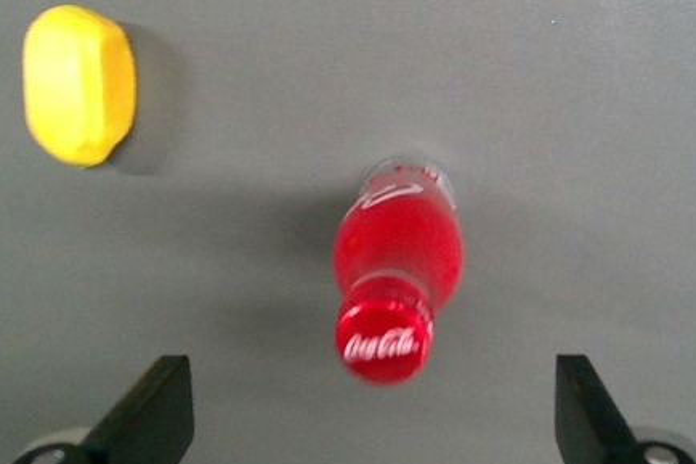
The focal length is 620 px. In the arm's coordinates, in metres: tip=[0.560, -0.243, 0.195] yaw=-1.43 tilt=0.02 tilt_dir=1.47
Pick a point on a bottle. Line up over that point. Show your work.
Bottle: at (400, 238)
Where the gripper would land: (369, 350)
Offset right in the picture ≈ 0.007 m
Offset up in the picture ≈ 0.019 m
Picture right, in the arm's axes = (cos(yaw), sin(yaw)) = (cos(-1.43), sin(-1.43)) = (0.140, -0.990)
Picture up, in the arm's axes = (-sin(yaw), cos(yaw)) = (0.990, 0.140)
Move = offset right · picture right + offset up · picture up = 0.007 · (0.140, -0.990) + 0.019 · (0.990, 0.140) = (0.020, -0.004) m
Target = tip + move = (0.560, -0.243) + (0.020, -0.004) = (0.580, -0.247) m
Distance to move = √(0.020² + (-0.004)²) = 0.02040 m
Already lined up (within 0.02 m)? 0.02040 ≥ 0.02, so no
